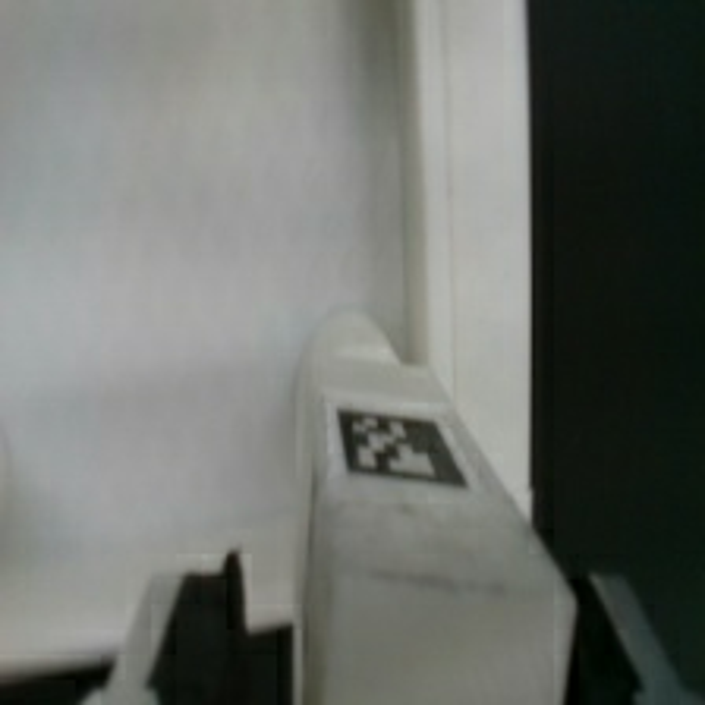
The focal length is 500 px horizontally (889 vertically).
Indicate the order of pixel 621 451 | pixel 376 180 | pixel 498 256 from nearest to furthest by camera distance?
pixel 498 256 → pixel 376 180 → pixel 621 451

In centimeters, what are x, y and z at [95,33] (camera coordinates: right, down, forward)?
(-7.1, -4.8, 13.6)

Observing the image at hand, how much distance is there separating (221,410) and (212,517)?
0.065 ft

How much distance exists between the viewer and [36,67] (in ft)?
0.445

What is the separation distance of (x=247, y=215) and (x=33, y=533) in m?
0.084

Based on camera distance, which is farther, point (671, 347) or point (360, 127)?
point (671, 347)

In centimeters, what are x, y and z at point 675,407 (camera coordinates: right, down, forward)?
(10.8, 1.2, 17.0)

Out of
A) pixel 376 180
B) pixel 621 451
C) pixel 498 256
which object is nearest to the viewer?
pixel 498 256

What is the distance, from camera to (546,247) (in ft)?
0.519

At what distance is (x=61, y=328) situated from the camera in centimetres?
14.4

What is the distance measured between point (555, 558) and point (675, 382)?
52 mm

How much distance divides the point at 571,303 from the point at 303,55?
9.5 centimetres

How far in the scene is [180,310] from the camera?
14.7cm

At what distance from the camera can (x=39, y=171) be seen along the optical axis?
13.9 cm

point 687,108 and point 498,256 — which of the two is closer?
point 498,256

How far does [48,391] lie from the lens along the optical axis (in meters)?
0.145

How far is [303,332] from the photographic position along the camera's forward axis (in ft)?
0.499

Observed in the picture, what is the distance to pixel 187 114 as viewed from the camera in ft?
0.464

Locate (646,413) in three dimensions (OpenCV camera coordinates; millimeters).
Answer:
(98, 13, 169)

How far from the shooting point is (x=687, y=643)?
182mm

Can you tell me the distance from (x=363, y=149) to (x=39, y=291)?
0.096 meters

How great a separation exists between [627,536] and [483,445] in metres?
0.075

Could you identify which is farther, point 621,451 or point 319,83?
point 621,451
